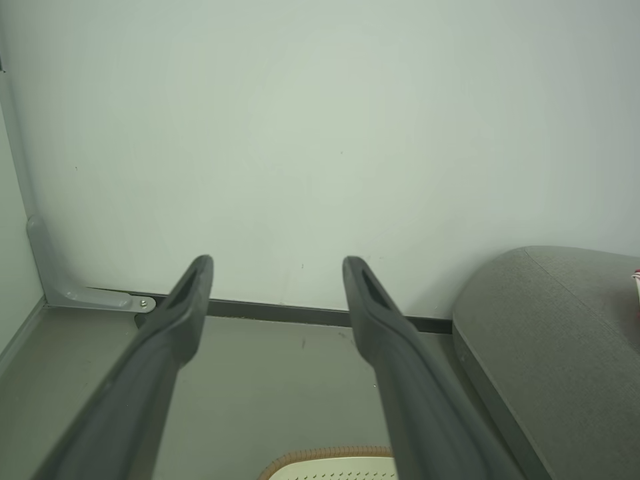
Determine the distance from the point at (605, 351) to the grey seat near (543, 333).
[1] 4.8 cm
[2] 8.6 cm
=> 2
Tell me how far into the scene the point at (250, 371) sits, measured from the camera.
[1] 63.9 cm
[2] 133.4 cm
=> 1
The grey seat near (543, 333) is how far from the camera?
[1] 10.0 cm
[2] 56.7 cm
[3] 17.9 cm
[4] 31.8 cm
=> 2
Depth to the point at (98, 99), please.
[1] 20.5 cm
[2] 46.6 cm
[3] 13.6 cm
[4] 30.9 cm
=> 2
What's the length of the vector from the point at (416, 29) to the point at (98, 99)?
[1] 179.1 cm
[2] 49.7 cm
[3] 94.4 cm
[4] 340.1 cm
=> 2
